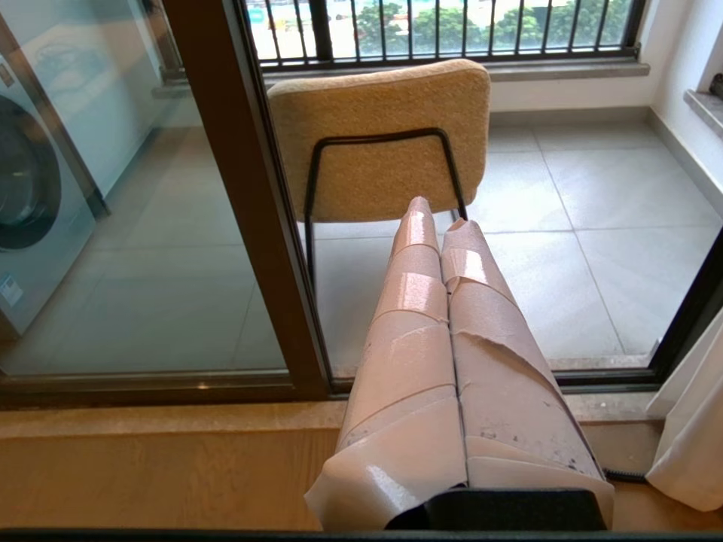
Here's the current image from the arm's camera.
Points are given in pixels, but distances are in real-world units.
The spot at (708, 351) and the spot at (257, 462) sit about 1069 mm from each other.
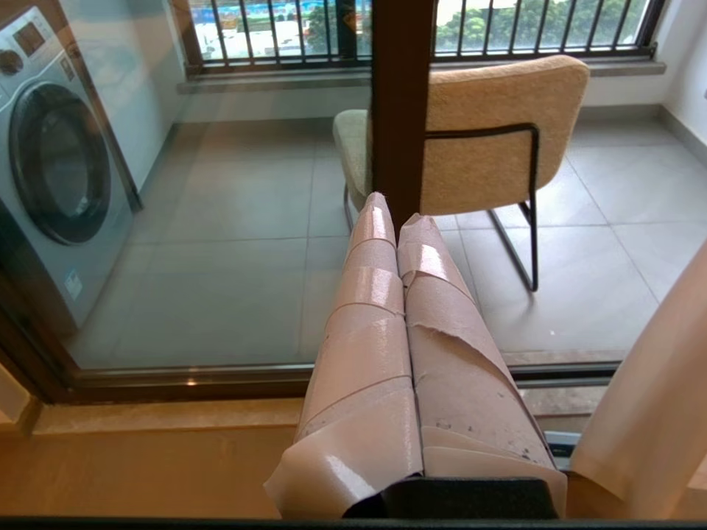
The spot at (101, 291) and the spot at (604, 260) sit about 1658 mm from each other.
